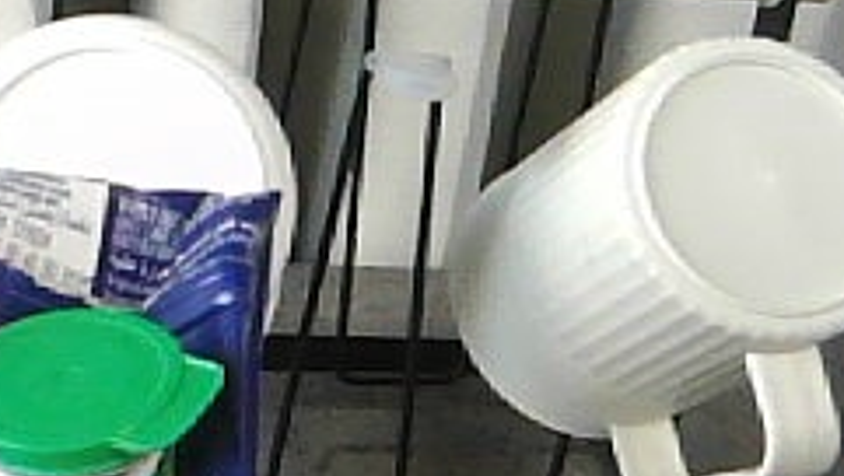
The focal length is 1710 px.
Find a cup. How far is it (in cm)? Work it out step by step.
Location: (677, 253)
Endpoints: (582, 115), (835, 450)
Span in pixels = √((835 − 582)² + (450 − 115)²) = 420 px
Actual span ≈ 9.6 cm
Depth = focal length × actual span ÷ span in pixels = 1710 × 9.6 ÷ 420 = 39.1 cm
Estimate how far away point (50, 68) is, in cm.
38.9
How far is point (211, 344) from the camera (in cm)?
23.1
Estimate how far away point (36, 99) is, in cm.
38.7
